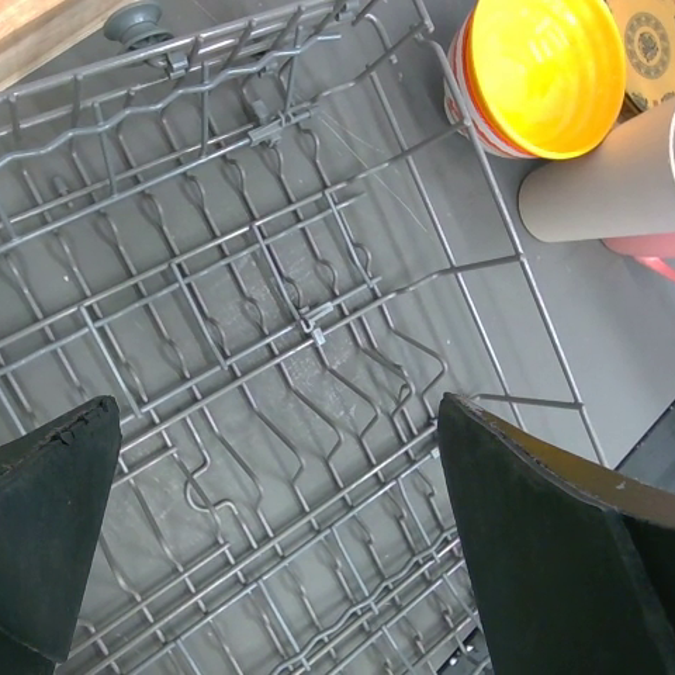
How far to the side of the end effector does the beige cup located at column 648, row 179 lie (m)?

right: 0.224m

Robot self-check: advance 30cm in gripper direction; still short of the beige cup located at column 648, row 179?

no

